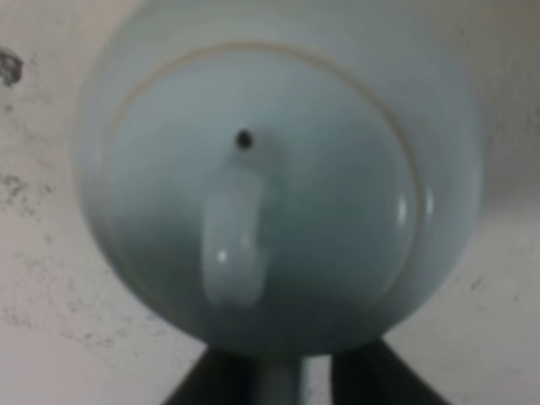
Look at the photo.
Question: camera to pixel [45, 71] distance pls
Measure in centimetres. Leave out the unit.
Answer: 14.9

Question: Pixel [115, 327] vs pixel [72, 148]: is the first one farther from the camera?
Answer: Yes.

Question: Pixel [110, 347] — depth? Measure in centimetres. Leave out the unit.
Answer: 18.1

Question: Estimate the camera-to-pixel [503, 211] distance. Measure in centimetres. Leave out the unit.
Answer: 14.1

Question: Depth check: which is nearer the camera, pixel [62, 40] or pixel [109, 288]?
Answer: pixel [62, 40]

